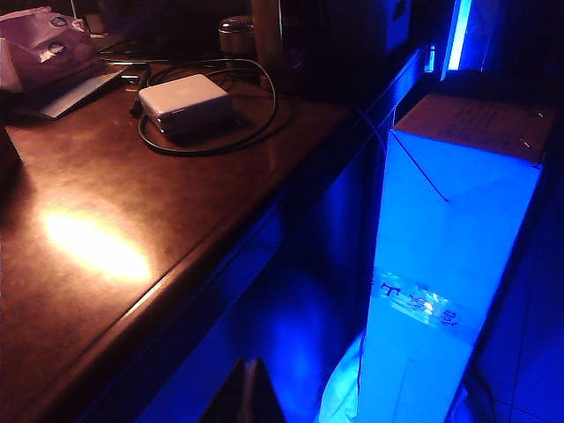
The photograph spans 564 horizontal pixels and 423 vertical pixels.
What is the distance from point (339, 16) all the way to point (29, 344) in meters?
0.466

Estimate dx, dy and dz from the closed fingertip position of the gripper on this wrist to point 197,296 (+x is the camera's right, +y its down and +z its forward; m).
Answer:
(-0.051, 0.020, 0.172)

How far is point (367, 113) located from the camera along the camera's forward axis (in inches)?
18.59

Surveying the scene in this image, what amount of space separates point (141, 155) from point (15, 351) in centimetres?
21.4

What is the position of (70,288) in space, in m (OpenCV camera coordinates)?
(-0.137, 0.049, 0.254)

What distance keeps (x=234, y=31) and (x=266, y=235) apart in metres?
0.311

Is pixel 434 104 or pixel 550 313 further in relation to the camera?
pixel 550 313

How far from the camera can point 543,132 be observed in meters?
0.314

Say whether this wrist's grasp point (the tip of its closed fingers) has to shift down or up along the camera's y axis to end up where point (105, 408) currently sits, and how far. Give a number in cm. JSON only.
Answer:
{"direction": "down", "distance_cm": 6.9}

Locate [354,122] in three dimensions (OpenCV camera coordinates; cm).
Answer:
(7.5, -9.7, 44.4)

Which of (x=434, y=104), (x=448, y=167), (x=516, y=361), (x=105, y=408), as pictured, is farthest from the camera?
(x=516, y=361)

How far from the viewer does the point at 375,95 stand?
0.489 m

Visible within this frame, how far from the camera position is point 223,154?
15.01 inches

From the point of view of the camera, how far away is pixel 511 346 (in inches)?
42.01

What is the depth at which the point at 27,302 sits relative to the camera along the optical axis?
0.247 meters

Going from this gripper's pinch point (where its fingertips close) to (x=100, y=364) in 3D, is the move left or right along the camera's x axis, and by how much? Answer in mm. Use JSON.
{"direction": "left", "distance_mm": 90}

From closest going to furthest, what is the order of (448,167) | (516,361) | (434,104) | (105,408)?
(105,408), (448,167), (434,104), (516,361)

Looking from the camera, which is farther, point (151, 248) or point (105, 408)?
point (151, 248)

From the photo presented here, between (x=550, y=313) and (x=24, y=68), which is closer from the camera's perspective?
(x=24, y=68)

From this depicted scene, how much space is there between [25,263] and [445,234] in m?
0.330

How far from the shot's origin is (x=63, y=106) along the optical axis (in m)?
0.494

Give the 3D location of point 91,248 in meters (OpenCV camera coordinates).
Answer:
(-0.138, 0.027, 0.284)

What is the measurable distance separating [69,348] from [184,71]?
0.464m

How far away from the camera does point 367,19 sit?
0.509 metres

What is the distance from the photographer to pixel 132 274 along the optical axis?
10.29 inches

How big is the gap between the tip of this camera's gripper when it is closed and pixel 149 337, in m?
0.161

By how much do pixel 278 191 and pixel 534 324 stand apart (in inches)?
43.20
